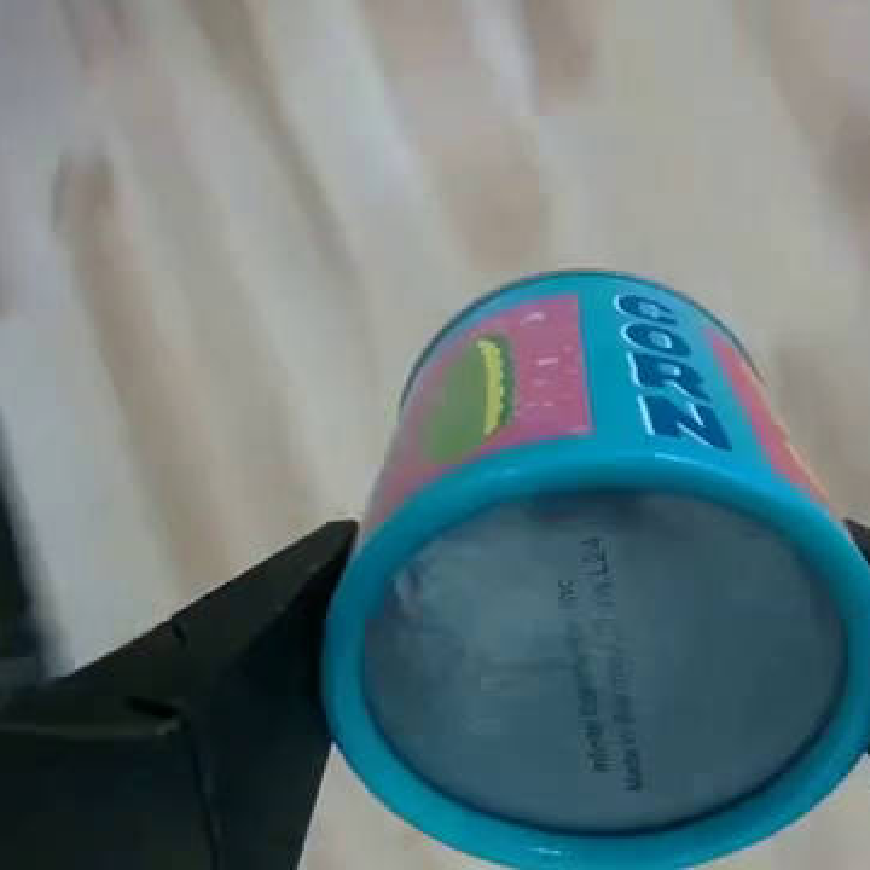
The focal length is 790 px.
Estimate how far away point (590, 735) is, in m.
0.098
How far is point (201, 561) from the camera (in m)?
0.332
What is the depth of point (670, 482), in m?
0.078
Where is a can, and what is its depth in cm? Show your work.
Location: (600, 631)
Opposite edges: (334, 736), (800, 465)
Apparent size = √((800 - 334)² + (736 - 465)²) = 539 px
Actual size ≈ 6.0 cm
Depth = focal length × actual size / apparent size = 790 × 6.0 / 539 = 8.8 cm
